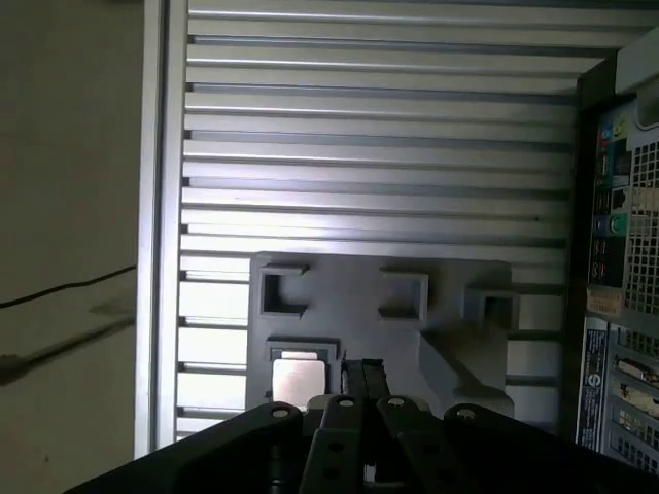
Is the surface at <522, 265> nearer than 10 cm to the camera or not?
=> no
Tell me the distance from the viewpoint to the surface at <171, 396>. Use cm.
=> Estimated at 35.1 cm.
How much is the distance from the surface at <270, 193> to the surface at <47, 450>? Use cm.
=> It's about 135.8 cm.
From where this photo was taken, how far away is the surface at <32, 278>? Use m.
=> The surface at <32, 278> sits about 1.173 m away.
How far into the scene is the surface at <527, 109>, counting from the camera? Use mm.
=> 336 mm from the camera.
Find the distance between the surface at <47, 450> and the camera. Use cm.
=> I'd estimate 122.1 cm.
